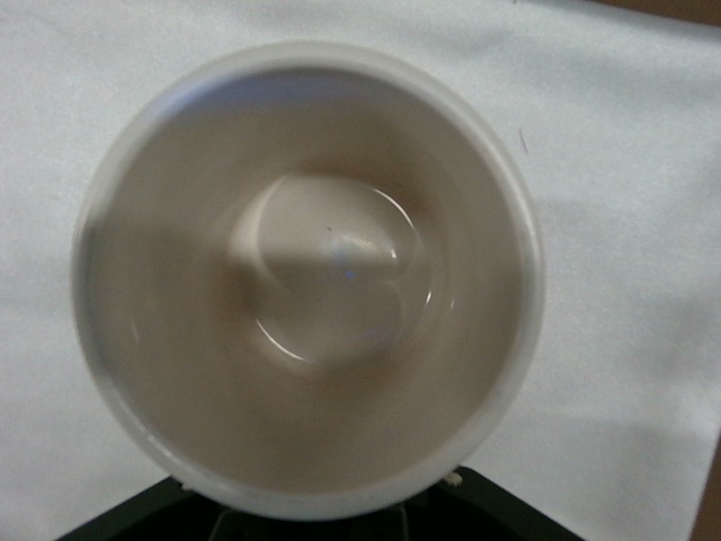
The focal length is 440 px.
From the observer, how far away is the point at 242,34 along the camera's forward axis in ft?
0.652

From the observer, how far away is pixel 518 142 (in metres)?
0.186

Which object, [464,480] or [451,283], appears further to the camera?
[451,283]

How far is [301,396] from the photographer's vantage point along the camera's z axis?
0.518 ft

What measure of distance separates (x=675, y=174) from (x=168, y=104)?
19.2 centimetres

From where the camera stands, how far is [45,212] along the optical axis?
209mm

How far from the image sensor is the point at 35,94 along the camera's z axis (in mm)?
210

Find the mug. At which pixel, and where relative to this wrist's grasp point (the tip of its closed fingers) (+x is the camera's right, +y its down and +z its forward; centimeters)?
(310,283), offset (-1.0, -5.5, 0.7)

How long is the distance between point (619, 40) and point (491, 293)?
12.7 centimetres

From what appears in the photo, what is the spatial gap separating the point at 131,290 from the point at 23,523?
0.183 metres

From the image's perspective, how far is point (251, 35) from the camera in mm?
198

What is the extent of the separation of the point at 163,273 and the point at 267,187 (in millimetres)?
56

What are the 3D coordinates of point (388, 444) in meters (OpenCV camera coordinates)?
(0.007, 0.046, 0.116)

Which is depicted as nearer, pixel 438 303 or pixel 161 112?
pixel 161 112

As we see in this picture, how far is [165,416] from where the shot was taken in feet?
0.329

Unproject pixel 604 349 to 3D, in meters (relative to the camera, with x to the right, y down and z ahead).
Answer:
(0.101, 0.032, 0.181)

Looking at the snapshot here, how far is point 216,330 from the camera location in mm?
145

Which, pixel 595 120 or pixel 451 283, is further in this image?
pixel 595 120
